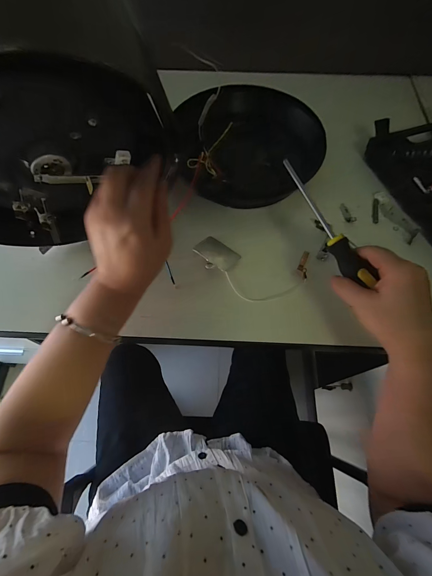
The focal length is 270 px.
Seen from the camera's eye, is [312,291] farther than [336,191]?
No

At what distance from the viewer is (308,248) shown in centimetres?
41.4

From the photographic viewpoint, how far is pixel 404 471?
0.918ft

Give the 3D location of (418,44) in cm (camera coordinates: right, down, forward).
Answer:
(42.1, -50.0, 63.9)

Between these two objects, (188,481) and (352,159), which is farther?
(352,159)

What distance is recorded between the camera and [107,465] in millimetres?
434

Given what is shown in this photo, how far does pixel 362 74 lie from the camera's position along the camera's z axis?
2.210 ft

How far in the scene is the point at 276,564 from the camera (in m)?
0.179

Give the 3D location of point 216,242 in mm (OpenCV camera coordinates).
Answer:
(-1, -64, 414)

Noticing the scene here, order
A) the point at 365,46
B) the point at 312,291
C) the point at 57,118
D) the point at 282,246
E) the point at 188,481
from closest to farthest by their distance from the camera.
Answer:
the point at 188,481 → the point at 57,118 → the point at 312,291 → the point at 282,246 → the point at 365,46

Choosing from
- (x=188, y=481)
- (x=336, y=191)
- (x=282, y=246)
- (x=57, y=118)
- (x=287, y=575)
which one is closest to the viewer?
(x=287, y=575)

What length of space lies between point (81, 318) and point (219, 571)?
237mm

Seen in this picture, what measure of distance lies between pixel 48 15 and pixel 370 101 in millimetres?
621

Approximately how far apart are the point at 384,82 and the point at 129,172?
70.1 cm

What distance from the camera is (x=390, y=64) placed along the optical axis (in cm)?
66.0

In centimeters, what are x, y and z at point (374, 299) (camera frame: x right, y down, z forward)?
(14.8, 1.3, 25.9)

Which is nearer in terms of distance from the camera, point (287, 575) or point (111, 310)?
point (287, 575)

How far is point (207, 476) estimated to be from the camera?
0.800ft

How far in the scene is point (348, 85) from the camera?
0.668 metres

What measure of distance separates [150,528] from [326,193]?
1.627 ft

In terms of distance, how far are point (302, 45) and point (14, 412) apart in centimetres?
78.9

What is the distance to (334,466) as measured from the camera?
545 millimetres

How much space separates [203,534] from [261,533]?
0.048 m
